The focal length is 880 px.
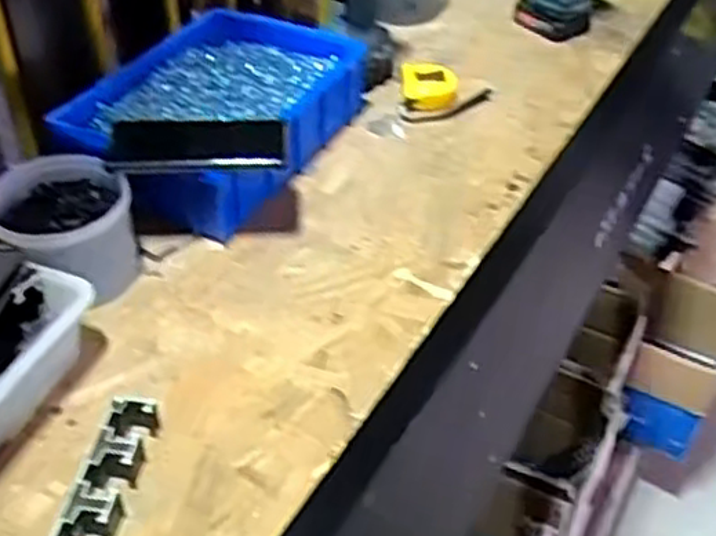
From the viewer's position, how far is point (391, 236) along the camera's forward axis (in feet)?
2.80

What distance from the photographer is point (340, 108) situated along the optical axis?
0.96 meters

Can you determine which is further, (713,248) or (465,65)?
(713,248)

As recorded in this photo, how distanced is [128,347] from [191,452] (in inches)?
4.76

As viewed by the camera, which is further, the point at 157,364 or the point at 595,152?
the point at 595,152

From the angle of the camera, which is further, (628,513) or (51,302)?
(628,513)

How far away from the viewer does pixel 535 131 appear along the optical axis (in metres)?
1.00

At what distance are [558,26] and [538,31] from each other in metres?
0.03

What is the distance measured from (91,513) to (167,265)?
28.0cm

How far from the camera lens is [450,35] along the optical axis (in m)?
1.15

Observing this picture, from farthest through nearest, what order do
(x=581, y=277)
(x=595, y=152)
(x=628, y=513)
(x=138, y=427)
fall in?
(x=628, y=513) → (x=595, y=152) → (x=581, y=277) → (x=138, y=427)

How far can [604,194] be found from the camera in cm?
99.8

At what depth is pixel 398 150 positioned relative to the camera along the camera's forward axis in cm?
96.0

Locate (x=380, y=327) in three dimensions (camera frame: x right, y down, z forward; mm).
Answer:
(19, 51, 759)

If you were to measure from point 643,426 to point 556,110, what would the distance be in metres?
0.71

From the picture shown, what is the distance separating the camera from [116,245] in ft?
2.56

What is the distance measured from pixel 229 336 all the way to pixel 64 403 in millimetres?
143

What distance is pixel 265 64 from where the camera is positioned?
1.01 meters

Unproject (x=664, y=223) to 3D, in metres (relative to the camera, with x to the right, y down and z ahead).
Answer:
(0.531, -0.077, 1.523)

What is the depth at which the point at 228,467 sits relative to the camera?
653 mm

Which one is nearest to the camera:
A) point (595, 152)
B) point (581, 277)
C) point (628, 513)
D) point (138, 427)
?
point (138, 427)

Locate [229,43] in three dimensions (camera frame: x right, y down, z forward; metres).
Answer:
(-0.150, -0.263, 1.027)

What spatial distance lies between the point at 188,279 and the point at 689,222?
3.575 ft
